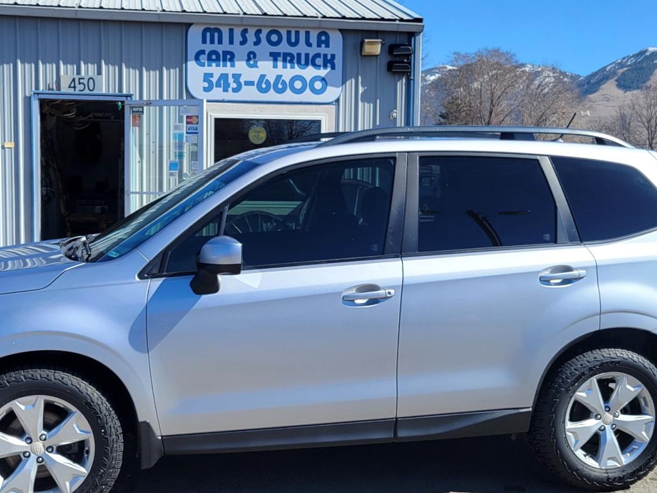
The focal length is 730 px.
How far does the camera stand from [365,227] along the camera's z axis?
367 cm

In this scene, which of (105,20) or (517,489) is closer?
(517,489)

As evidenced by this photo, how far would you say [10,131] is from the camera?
9152mm

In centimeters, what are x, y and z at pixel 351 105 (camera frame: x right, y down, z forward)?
(31, -193, 998)

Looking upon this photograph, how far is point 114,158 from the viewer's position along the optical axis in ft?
49.3

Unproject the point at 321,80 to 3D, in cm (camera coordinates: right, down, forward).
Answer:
(-9, -224, 981)

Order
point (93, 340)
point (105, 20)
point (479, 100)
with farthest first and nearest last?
1. point (479, 100)
2. point (105, 20)
3. point (93, 340)

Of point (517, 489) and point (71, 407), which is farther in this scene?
point (517, 489)

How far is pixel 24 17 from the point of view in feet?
29.4

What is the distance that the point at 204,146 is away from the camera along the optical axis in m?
9.64

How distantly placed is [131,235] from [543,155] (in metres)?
2.23

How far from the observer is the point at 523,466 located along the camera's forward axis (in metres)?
4.31

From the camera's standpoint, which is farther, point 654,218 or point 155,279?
point 654,218

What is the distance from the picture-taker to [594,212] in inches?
156

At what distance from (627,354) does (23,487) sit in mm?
3000

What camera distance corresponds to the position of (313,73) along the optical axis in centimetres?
977

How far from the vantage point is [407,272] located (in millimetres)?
3580

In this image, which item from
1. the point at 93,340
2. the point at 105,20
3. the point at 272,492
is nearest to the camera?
the point at 93,340

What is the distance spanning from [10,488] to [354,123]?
7537mm

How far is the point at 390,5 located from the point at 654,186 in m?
7.41

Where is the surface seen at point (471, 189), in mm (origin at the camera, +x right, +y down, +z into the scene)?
(743, -300, 3863)

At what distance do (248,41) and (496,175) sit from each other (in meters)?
6.42

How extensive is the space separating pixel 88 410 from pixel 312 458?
1538mm
